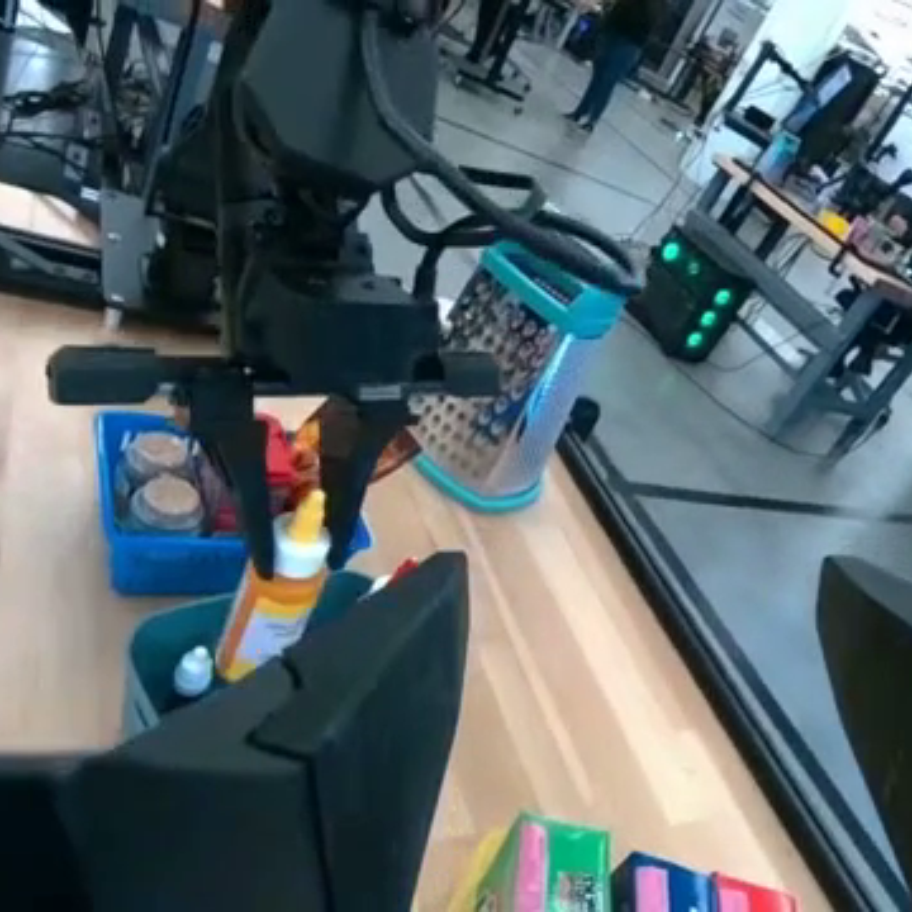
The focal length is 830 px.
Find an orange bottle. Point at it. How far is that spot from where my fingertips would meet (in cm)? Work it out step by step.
Where the fingertips would meet: at (655, 593), depth ≈ 10.9 cm
Orange bottle: at (272, 606), depth ≈ 37.0 cm
Ahead = object depth - fingertip depth = 37.0 - 10.9 = 26.1 cm
Right of the fingertips ≈ -14.7 cm
Down from the fingertips ≈ 5.1 cm
Distance = sqrt(ahead^2 + right^2 + down^2) = sqrt(26.1^2 + (-14.7)^2 + 5.1^2) = 30.4 cm
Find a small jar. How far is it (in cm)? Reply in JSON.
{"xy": [165, 502], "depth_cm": 46.6}
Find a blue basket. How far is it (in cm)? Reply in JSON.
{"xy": [160, 566], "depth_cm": 46.4}
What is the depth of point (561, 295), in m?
0.666
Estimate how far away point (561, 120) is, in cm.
530.2
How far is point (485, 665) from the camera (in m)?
0.575
